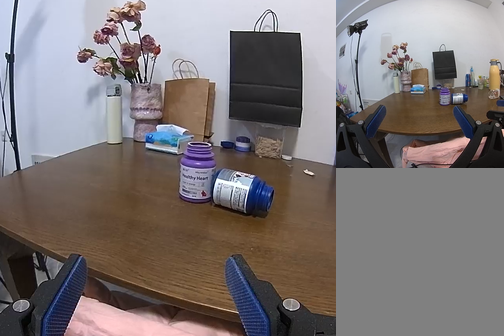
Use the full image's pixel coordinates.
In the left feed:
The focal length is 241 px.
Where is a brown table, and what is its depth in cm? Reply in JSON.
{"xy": [144, 240], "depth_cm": 31.5}
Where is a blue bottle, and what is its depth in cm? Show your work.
Pixel: (243, 192)
Endpoints: (237, 212), (246, 173)
Size in the image = √((246 − 237)² + (212 − 173)²) = 40 px
Actual size ≈ 6.4 cm
Distance from the camera = focal length × actual size ÷ size in the image = 241 × 6.4 ÷ 40 = 38.6 cm
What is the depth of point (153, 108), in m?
0.910
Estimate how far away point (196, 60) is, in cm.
85.5
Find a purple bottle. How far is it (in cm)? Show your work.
Pixel: (196, 174)
Endpoints: (196, 203), (198, 141)
Size in the image = √((198 − 196)² + (203 − 141)²) = 62 px
Actual size ≈ 10.8 cm
Distance from the camera = focal length × actual size ÷ size in the image = 241 × 10.8 ÷ 62 = 42.0 cm
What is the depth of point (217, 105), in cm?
88.9
